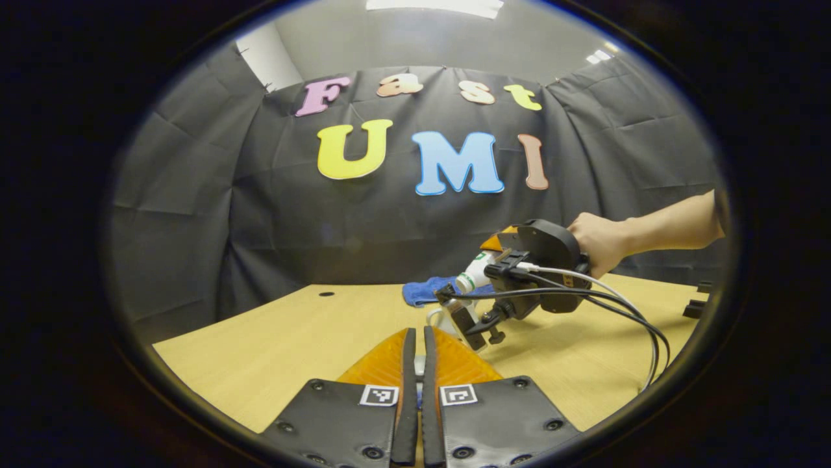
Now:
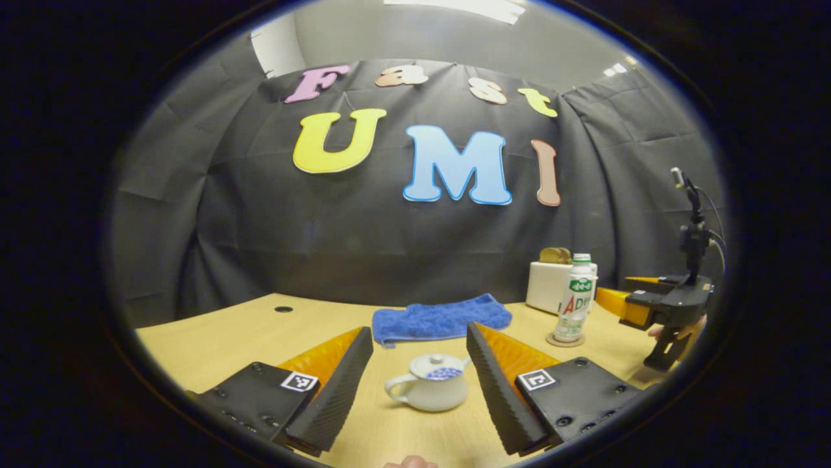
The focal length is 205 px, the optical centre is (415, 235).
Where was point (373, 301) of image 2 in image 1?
[400, 280]
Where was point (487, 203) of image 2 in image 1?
[484, 192]
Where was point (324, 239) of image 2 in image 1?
[354, 232]
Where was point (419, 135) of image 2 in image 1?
[423, 141]
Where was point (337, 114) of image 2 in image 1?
[350, 126]
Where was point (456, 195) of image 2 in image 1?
[457, 188]
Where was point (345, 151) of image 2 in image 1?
[363, 158]
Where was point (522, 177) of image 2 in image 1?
[512, 167]
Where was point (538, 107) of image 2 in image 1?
[523, 102]
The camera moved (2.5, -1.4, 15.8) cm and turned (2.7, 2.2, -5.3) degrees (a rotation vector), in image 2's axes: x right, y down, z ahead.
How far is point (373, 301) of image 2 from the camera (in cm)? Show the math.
Same point in image 1: (400, 280)
Lens distortion: too large to triangulate
Estimated depth ~ 63.3 cm
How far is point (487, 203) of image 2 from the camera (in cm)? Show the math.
Same point in image 1: (484, 192)
Lens distortion: too large to triangulate
Estimated depth ~ 63.9 cm
